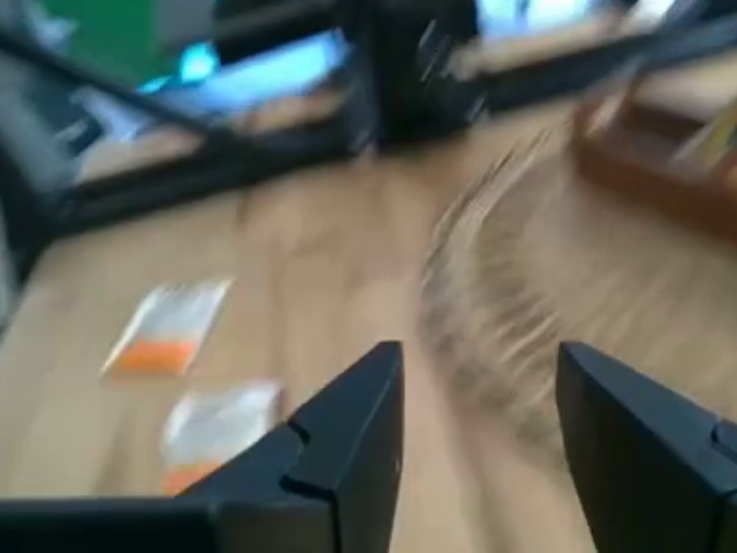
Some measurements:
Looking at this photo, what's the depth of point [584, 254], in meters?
The camera is 0.405 meters from point [584, 254].
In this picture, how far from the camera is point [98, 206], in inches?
Approximately 23.5 inches.
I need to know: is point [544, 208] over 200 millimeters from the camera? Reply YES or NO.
YES.
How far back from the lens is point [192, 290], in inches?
19.2 inches.
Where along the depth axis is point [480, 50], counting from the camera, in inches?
Roughly 27.5 inches from the viewpoint.
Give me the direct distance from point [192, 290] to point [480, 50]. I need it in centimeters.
Close to 43.0 centimeters.
